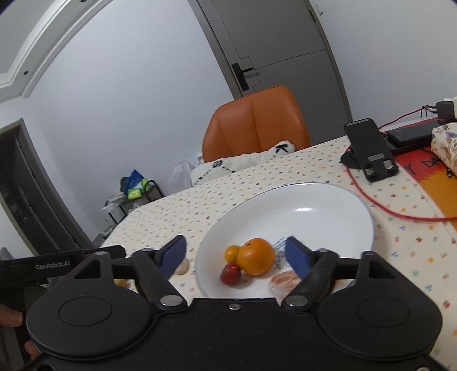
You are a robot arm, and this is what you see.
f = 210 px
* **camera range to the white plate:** 252 mm
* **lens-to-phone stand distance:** 297 mm
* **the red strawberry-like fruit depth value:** 213 mm
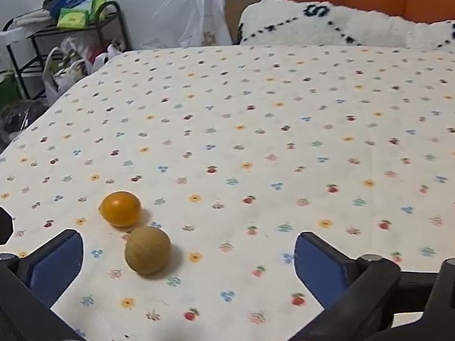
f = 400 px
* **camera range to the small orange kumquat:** 247 mm
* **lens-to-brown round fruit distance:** 212 mm
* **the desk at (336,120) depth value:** 309 mm
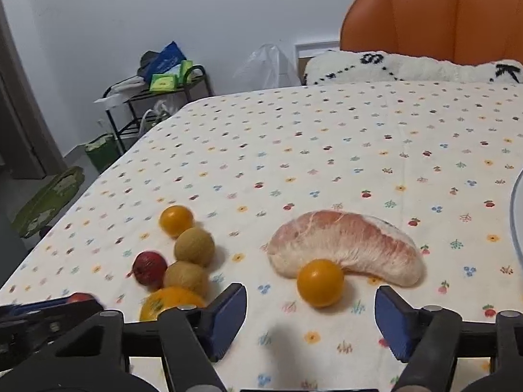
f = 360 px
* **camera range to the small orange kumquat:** 175 mm
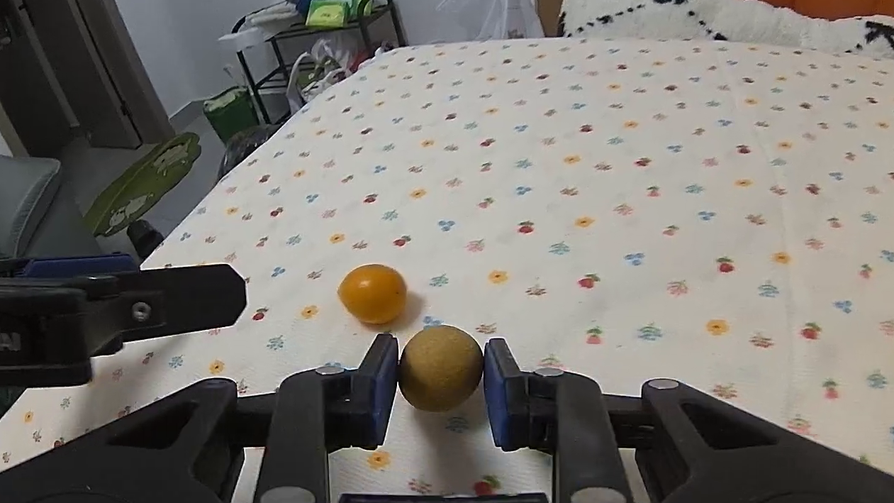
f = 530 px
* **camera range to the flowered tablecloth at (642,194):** 231 mm
